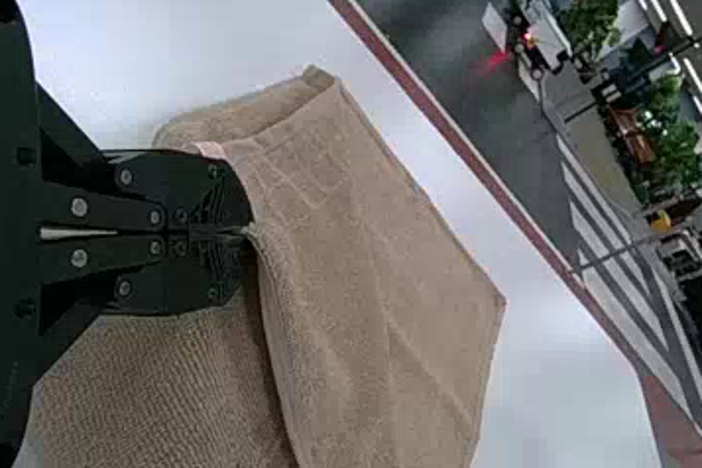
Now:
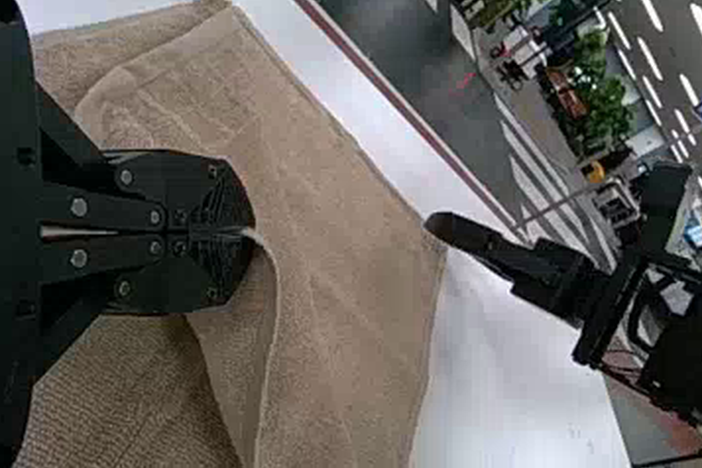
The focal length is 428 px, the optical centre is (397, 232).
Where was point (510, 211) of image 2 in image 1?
[566, 256]
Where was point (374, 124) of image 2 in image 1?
[445, 178]
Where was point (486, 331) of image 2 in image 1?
[538, 386]
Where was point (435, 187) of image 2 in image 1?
[497, 240]
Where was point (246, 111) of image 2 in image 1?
[341, 171]
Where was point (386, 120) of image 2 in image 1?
[456, 174]
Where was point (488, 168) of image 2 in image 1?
[546, 209]
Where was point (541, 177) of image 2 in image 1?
[602, 223]
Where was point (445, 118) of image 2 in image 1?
[505, 157]
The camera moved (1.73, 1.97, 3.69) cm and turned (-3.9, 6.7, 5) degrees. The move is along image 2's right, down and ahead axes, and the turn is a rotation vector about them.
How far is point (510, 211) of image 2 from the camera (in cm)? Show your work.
Same point in image 1: (566, 256)
Lens distortion: small
With the camera's turn undone = (566, 256) rotated by (3.9, -6.7, -5) degrees = (511, 214)
Parallax in y = 214 - 211 = 3 px, too small to triangulate
Estimated depth ~ 386.8 cm
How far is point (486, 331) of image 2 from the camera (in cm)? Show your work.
Same point in image 1: (538, 386)
Lens distortion: small
With the camera's turn undone = (538, 386) rotated by (3.9, -6.7, -5) degrees = (493, 340)
Parallax in y = 340 - 331 = 9 px, too small to triangulate
Estimated depth ~ 49.4 cm
